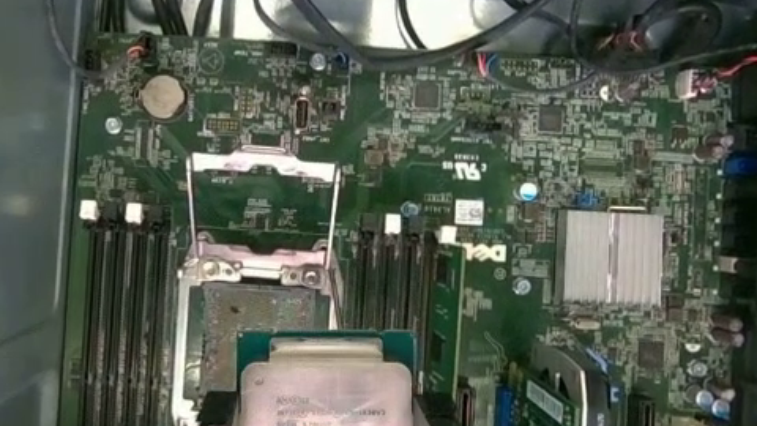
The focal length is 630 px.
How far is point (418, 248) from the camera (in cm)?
28.6
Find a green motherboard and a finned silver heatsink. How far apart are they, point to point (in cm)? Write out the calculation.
Green motherboard: at (459, 168), depth: about 29.1 cm
Finned silver heatsink: at (609, 259), depth: about 27.7 cm
Difference across the image: about 7.6 cm
Depth difference = 29.1 - 27.7 = 1.4 cm
Distance = sqrt(difference across the image^2 + depth difference^2) = sqrt(7.6^2 + 1.4^2) = 7.7 cm
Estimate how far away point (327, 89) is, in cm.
29.4
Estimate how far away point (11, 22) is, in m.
0.228
